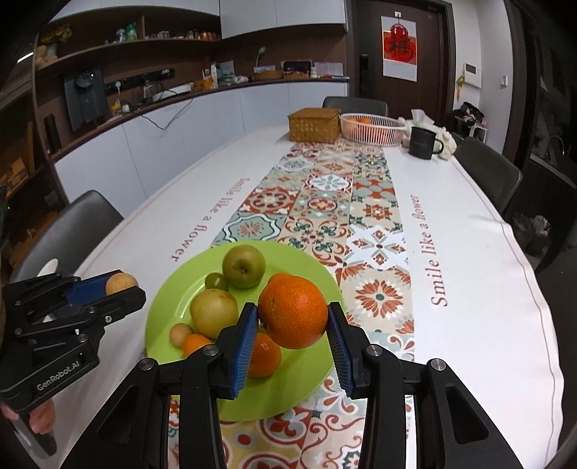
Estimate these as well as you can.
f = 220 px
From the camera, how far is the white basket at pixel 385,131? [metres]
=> 0.627 m
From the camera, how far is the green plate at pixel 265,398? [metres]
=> 0.155 m
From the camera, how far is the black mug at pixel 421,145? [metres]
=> 0.557 m
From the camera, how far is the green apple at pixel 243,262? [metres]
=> 0.234 m
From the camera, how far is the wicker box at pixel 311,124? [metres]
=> 0.645 m
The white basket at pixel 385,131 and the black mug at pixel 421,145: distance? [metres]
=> 0.136 m
